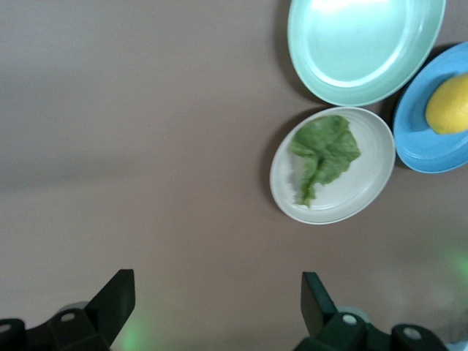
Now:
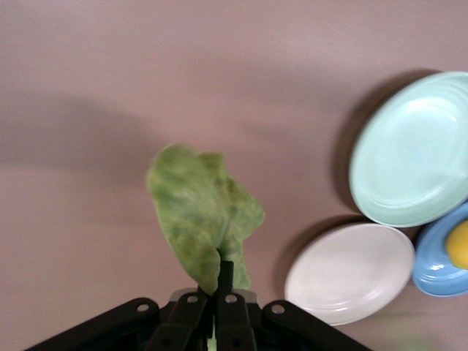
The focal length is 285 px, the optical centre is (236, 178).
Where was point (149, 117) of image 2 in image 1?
[97, 57]
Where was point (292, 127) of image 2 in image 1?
[226, 32]
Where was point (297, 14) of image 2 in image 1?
out of view
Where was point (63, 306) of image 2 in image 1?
[90, 247]
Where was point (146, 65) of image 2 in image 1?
[77, 9]
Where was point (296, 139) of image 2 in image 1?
[234, 43]
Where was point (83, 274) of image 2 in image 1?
[96, 216]
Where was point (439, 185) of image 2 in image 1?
[396, 53]
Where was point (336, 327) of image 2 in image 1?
[343, 228]
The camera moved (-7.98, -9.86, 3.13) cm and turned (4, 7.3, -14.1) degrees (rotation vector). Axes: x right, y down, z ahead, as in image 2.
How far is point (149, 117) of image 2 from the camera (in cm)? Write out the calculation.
In image 1: (97, 57)
Lens distortion: small
Corrected for the turn = (97, 57) rotated by (-4, -7.3, 14.1) degrees = (88, 37)
Parallax in y = 37 - 117 = -80 px
Pixels from centre = 37 - 178 = -141 px
Depth = (focal length * move down - pixels from centre * move ahead) / parallax = (285 * (-9.86) - (-141) * 3.13) / (-80) = (-2810.1 - (-441.33)) / (-80) = -2368.77 / (-80) = 29.6 cm
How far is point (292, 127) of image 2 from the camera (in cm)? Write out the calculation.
In image 1: (226, 32)
Lens distortion: small
Corrected for the turn = (226, 32) rotated by (-4, -7.3, 14.1) degrees = (223, 53)
Parallax in y = 53 - 127 = -74 px
Pixels from centre = 53 - 178 = -125 px
Depth = (focal length * move down - pixels from centre * move ahead) / parallax = (285 * (-9.86) - (-125) * 3.13) / (-74) = (-2810.1 - (-391.25)) / (-74) = -2418.85 / (-74) = 32.7 cm
